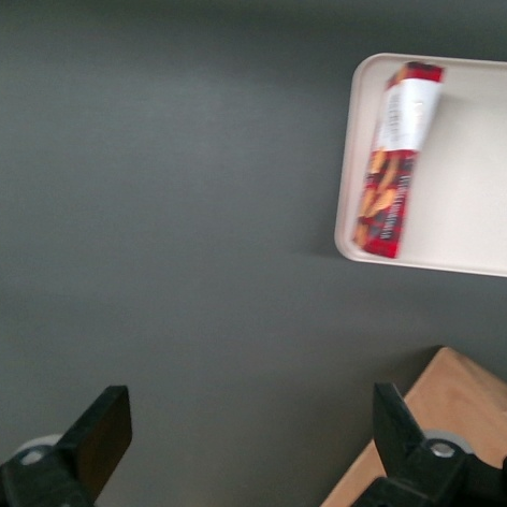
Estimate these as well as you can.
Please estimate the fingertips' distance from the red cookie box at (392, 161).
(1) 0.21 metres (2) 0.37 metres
2
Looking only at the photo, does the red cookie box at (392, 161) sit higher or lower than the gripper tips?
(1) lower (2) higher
2
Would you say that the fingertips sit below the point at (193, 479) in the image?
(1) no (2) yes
1
